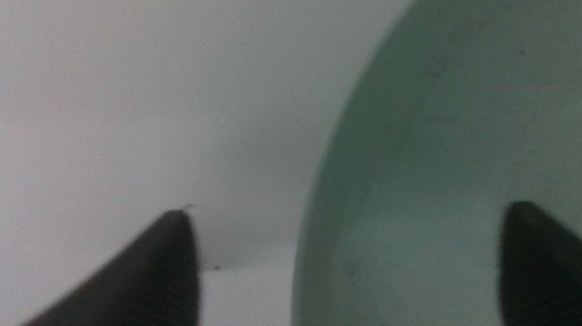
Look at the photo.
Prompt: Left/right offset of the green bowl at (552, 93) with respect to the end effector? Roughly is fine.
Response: About 5 centimetres right.

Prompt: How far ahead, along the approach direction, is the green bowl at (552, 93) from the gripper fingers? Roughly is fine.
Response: About 3 centimetres.

